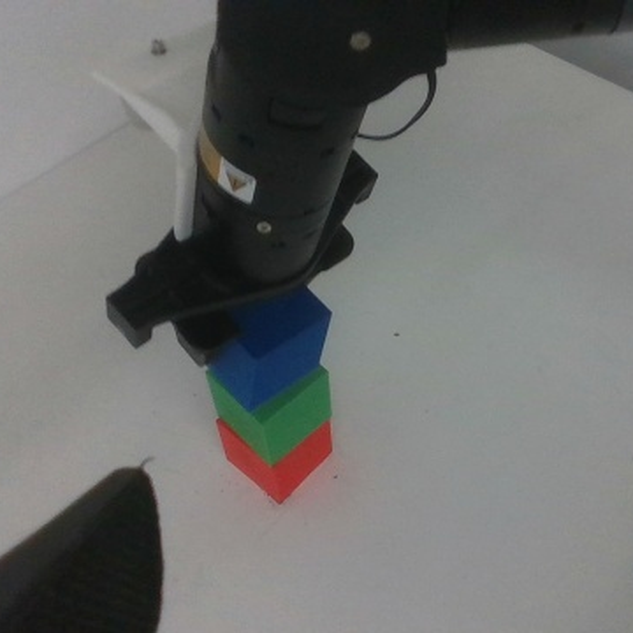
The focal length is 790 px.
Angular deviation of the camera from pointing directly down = 37°
